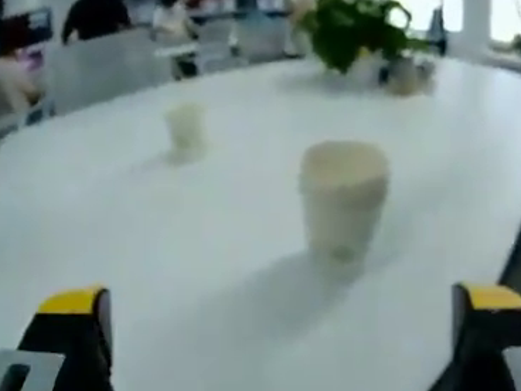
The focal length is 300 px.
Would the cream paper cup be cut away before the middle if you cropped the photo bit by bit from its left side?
no
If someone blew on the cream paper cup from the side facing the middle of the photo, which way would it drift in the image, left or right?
right
